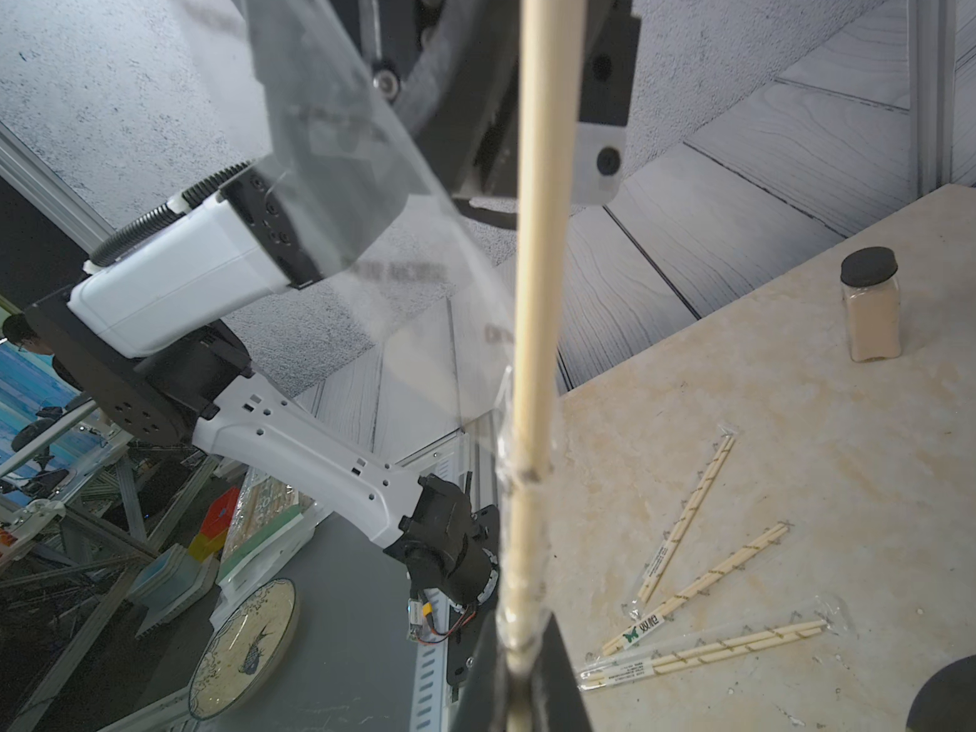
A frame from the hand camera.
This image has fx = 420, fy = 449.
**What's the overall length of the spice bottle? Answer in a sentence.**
My estimate is 107 millimetres.

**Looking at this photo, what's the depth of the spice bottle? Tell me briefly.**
Close to 395 millimetres.

